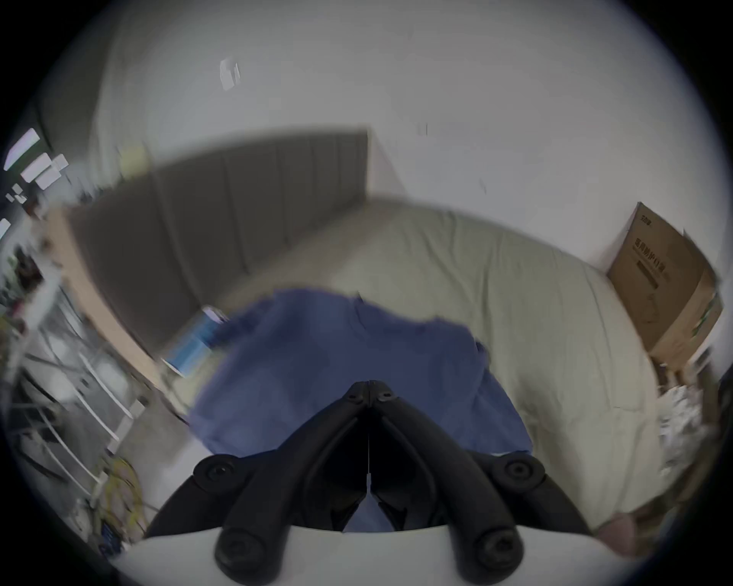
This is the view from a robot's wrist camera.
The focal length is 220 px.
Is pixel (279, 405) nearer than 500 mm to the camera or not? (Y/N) Y
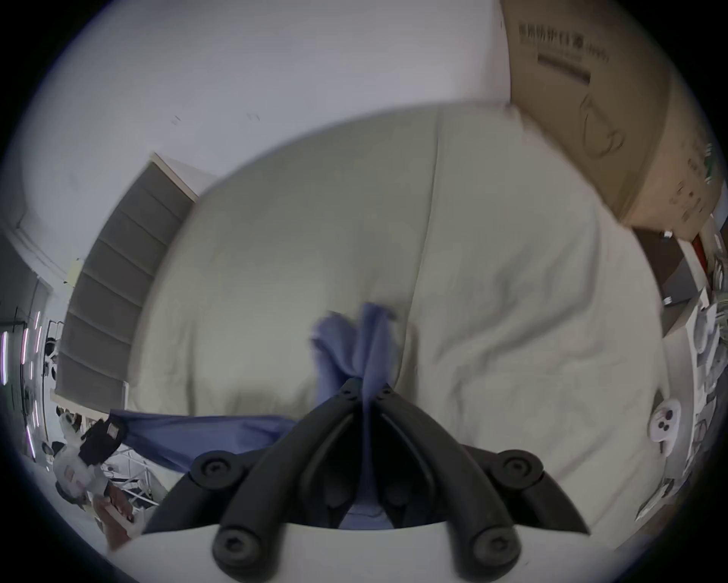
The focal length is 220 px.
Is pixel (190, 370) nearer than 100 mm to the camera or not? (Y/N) N
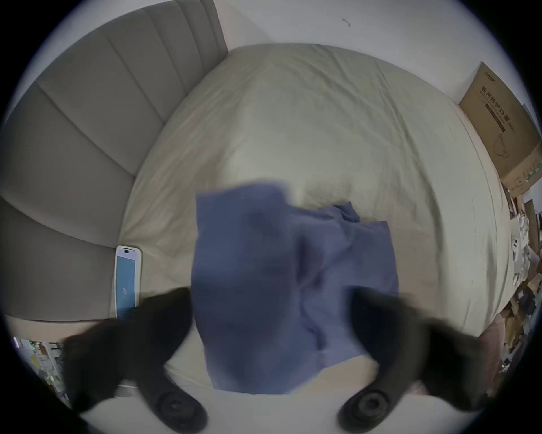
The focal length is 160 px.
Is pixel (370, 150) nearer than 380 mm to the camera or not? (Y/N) Y
